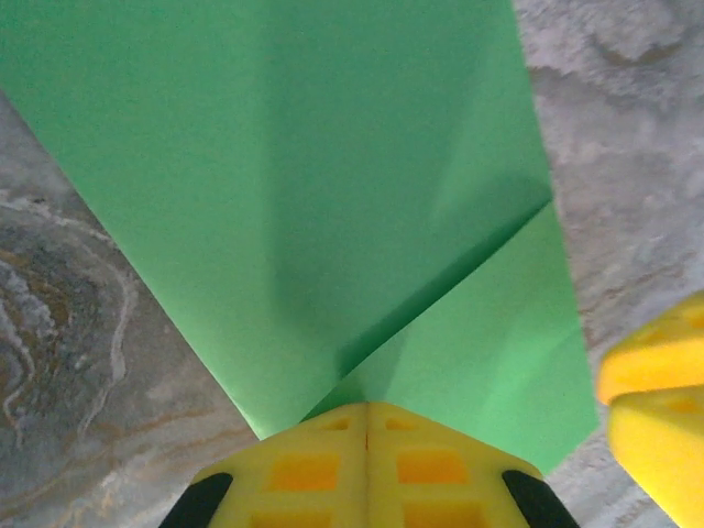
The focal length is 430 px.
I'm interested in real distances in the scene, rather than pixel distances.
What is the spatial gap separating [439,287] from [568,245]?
0.05m

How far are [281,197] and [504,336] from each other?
76 millimetres

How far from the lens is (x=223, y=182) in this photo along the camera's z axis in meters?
0.08

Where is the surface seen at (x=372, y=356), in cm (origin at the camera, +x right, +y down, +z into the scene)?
(0.4, 2.2, 10.2)

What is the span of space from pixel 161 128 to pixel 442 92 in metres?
0.06

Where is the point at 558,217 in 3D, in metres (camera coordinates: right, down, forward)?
(0.057, -0.014, 0.123)

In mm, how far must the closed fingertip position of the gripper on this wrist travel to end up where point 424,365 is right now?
25

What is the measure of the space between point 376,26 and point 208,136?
4.0cm

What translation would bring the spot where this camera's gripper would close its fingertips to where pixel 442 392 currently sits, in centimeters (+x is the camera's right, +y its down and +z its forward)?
(2.2, -0.1, 2.3)

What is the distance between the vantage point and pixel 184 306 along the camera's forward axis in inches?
3.19

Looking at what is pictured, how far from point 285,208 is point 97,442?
2.23 inches

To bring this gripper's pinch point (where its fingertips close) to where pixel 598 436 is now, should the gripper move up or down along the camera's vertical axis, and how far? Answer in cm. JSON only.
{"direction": "down", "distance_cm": 3.0}

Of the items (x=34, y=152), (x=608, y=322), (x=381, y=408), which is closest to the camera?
(x=34, y=152)

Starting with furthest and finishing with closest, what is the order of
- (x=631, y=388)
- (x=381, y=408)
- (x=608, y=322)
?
(x=608, y=322), (x=631, y=388), (x=381, y=408)

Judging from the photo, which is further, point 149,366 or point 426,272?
point 426,272

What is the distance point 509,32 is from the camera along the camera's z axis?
100 millimetres

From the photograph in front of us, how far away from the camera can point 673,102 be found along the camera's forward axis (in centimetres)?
13.4

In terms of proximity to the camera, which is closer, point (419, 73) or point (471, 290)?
point (419, 73)

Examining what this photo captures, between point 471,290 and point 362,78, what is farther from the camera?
point 471,290

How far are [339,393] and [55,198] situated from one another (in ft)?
0.22

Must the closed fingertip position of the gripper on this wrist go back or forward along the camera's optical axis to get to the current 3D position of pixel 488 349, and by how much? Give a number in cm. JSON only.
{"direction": "forward", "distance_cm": 2.8}

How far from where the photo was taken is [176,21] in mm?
69

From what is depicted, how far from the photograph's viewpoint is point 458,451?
0.07 meters

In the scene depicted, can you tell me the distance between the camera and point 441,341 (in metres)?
0.11

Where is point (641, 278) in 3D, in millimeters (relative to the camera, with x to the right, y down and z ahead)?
(100, 5, 150)

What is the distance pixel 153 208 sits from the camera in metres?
0.07

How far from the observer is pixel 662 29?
0.12 metres
